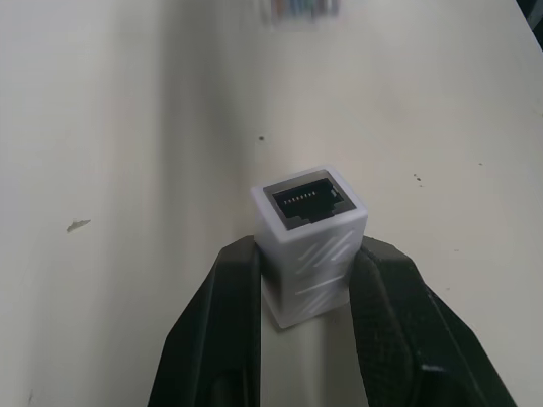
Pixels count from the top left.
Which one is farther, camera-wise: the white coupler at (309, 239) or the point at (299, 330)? Probably the point at (299, 330).
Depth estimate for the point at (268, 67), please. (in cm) 15.5 centimeters.
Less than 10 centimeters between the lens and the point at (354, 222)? Yes.
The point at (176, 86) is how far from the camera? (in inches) Estimated at 5.9 inches.
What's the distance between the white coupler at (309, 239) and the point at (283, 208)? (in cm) 0.9 centimeters or so.
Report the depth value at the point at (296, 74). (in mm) 152 millimeters or so.
